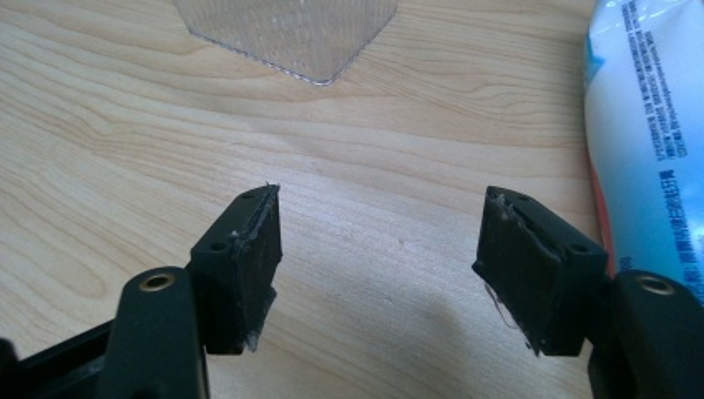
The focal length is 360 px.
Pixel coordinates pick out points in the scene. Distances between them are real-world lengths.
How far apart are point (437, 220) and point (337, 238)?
0.129ft

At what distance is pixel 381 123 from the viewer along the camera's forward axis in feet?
0.547

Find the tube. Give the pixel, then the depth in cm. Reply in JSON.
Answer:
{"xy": [645, 107], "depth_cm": 12.3}

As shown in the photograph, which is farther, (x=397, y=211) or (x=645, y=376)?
(x=397, y=211)

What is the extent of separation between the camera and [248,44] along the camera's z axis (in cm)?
18.4

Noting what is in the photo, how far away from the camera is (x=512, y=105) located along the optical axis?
170 mm

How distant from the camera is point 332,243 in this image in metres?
0.137

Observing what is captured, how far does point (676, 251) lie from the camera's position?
0.097 metres

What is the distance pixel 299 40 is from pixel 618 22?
0.135 meters

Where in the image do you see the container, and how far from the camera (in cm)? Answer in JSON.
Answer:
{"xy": [291, 29], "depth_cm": 16.0}

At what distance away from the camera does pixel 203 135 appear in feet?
0.548

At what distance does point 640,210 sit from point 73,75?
0.856 ft

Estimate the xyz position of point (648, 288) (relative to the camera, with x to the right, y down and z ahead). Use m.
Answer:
(0.053, 0.016, 0.063)

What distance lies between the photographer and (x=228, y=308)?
0.070 m

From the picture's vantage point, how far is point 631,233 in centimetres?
10.9

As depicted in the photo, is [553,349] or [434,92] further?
[434,92]

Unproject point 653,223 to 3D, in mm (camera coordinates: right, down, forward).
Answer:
(88, 7, 105)

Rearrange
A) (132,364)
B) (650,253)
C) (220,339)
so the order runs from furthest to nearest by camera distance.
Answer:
1. (650,253)
2. (220,339)
3. (132,364)

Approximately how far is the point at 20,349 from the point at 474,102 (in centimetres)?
20.3
